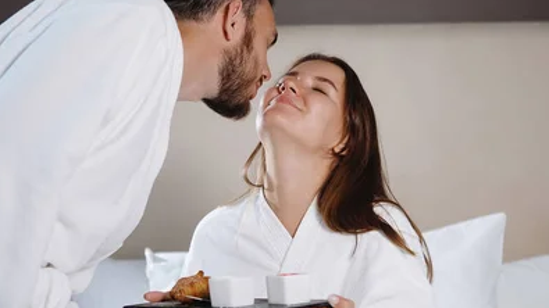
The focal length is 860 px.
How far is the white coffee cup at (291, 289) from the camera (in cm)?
132.2
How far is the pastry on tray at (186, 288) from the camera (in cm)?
147.9
